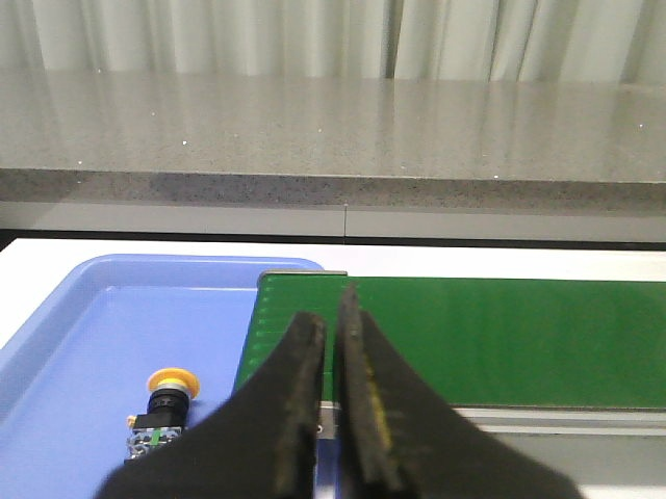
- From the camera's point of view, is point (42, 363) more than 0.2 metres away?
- yes
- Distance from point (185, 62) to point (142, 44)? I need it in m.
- 0.10 metres
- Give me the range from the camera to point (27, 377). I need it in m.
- 0.41 metres
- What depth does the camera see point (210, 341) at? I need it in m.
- 0.47 metres
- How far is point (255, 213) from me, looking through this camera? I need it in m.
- 0.63 metres
